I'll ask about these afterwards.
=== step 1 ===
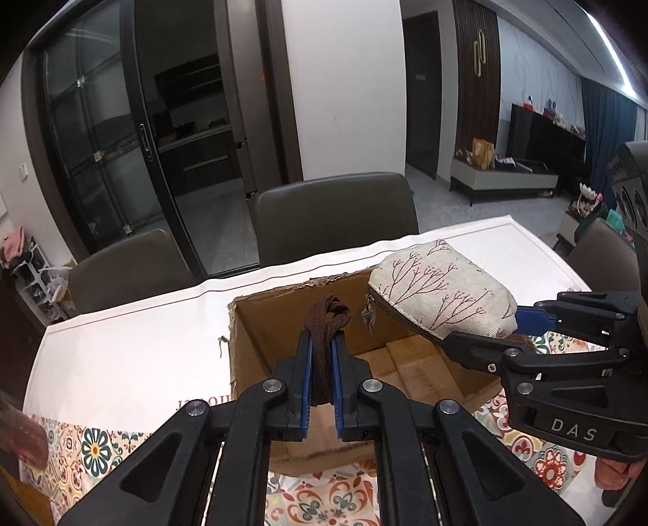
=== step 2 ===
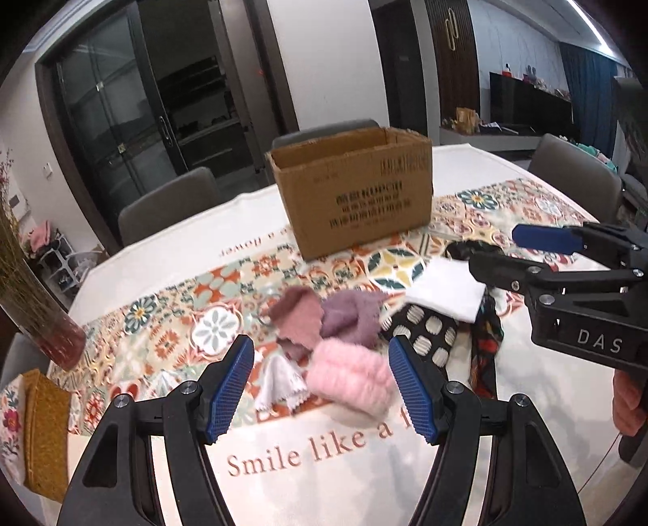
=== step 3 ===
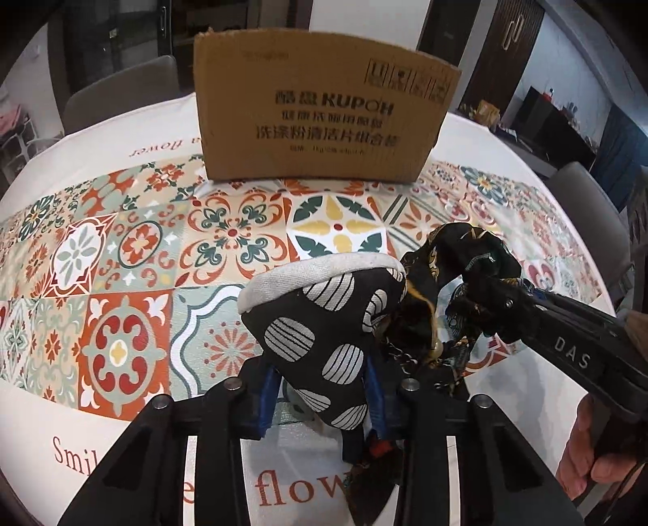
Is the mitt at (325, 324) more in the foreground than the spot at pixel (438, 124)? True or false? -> true
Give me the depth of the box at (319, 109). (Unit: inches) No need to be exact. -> 7 inches
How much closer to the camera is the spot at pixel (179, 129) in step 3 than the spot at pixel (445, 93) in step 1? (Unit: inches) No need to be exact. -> 59 inches
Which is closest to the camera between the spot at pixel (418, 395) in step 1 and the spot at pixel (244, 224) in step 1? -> the spot at pixel (418, 395) in step 1
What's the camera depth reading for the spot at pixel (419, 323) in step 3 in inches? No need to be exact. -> 5 inches
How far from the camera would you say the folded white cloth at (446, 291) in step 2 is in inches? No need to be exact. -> 9 inches
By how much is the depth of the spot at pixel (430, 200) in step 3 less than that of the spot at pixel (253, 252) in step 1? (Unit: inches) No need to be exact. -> 60 inches
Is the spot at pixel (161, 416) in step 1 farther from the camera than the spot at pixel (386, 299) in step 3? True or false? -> true
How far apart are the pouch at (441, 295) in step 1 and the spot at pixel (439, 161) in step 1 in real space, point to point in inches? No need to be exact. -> 112 inches
